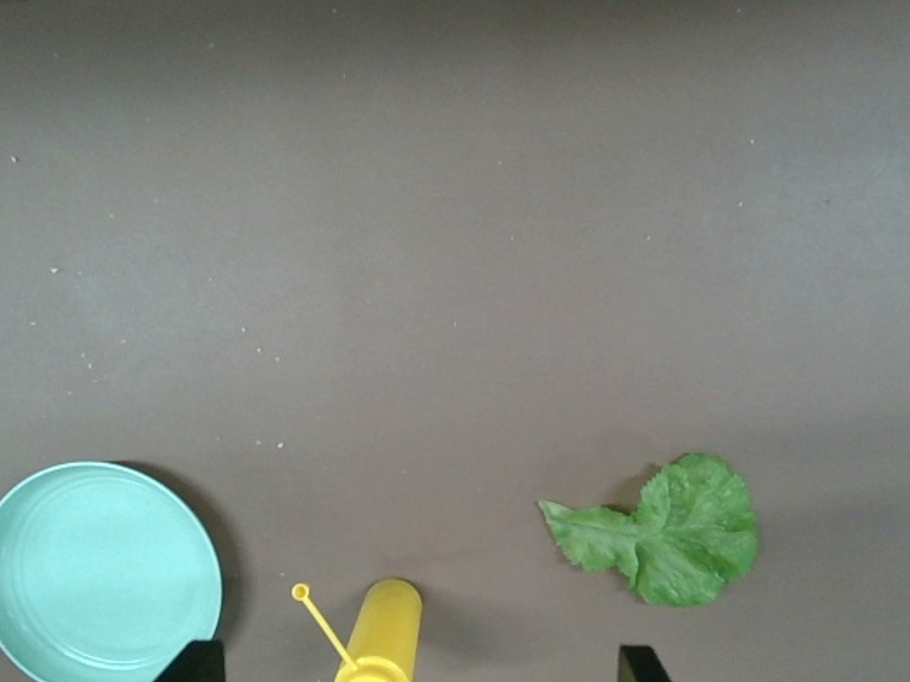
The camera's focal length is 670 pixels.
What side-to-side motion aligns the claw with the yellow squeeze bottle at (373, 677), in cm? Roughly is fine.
left 5

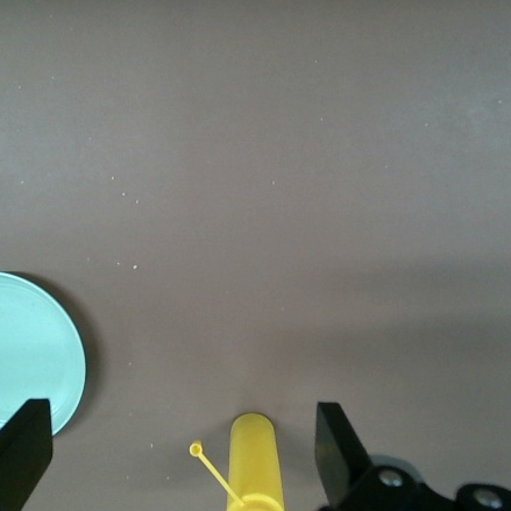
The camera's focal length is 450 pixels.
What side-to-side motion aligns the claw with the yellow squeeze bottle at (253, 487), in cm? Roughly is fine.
right 4

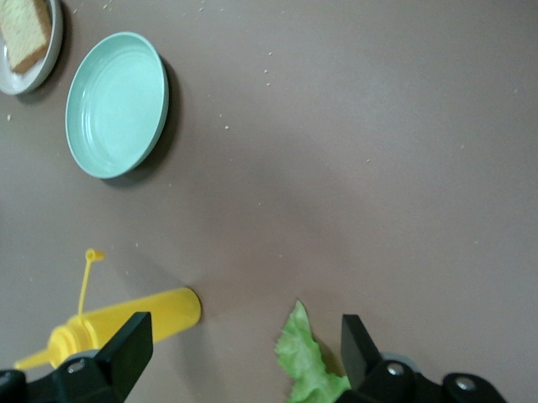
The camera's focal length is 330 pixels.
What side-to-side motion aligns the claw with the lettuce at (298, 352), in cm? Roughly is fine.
right 4

